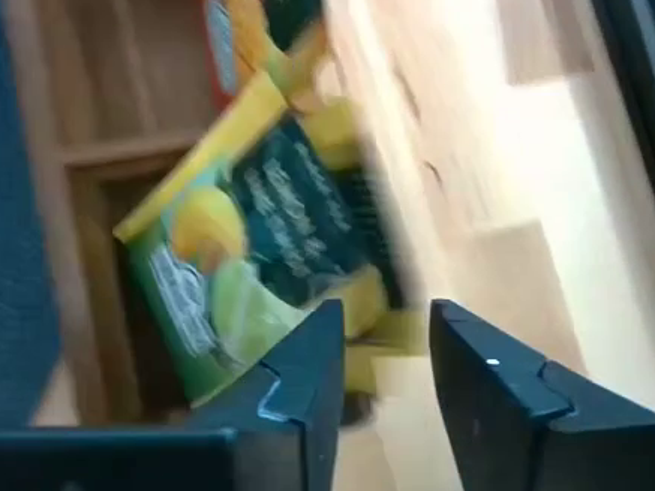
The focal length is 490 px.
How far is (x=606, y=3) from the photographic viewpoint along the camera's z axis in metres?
0.20

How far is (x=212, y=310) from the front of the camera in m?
0.13

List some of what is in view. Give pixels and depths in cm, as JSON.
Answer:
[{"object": "yellow-green tea packet", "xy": [266, 238], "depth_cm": 11.9}]

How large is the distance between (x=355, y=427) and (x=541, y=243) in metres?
0.10

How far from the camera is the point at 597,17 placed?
7.88 inches

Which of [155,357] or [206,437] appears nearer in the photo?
[206,437]

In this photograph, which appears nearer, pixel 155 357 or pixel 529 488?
pixel 529 488

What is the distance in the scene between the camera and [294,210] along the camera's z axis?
115mm

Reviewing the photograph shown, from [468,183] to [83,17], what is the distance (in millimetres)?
153

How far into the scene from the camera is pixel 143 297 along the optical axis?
0.16 m

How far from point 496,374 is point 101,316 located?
14.3 cm

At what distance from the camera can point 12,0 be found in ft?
0.58

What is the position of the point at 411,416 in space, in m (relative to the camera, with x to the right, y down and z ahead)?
(0.031, 0.064, 0.181)

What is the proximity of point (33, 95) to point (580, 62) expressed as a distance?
21.1 cm

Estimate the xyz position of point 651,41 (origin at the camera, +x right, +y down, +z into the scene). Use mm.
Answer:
(126, -80, 183)

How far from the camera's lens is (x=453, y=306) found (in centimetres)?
10.0

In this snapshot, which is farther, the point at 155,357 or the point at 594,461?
the point at 155,357

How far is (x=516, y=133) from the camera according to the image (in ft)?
0.63
